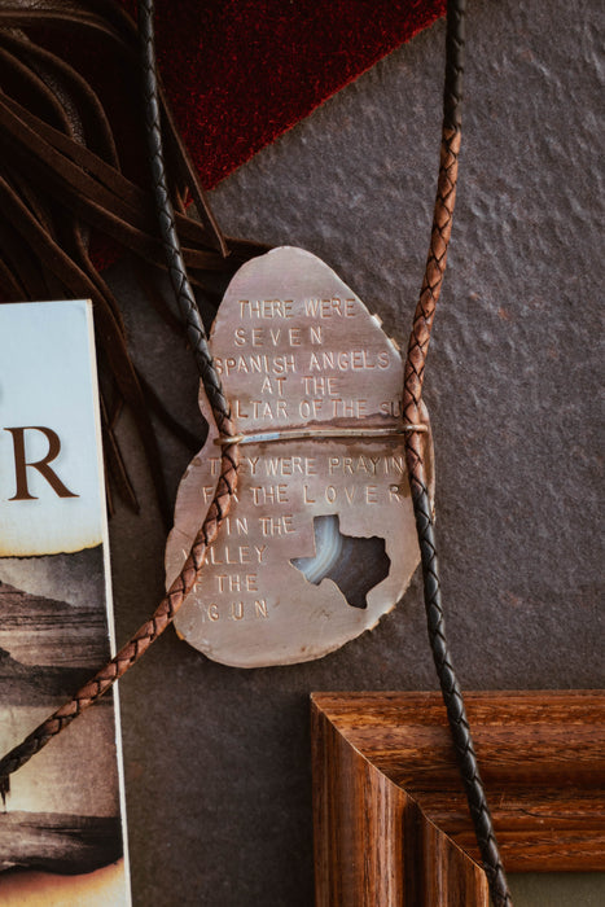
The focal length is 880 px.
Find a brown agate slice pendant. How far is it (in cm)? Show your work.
Location: (298, 472)
Endpoints: (286, 662), (310, 254)
Span in pixels = sqrt((310 - 286)^2 + (662 - 254)^2) = 409 px
Real span: about 8.4 cm
Depth = focal length * real span / span in pixels = 880 * 8.4 / 409 = 18.1 cm
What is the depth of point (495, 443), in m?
0.189
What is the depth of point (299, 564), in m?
0.182
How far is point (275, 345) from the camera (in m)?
0.182
